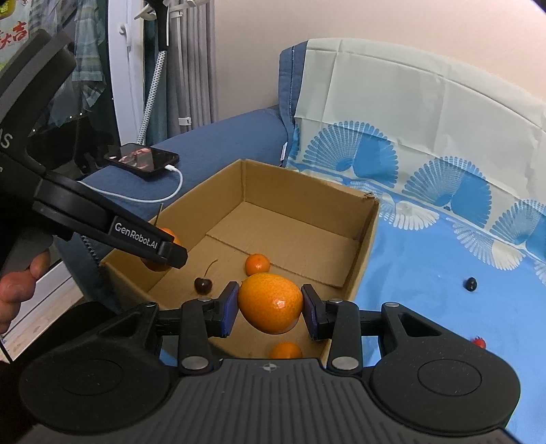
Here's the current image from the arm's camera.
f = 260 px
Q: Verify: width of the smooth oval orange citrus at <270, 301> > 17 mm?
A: Yes
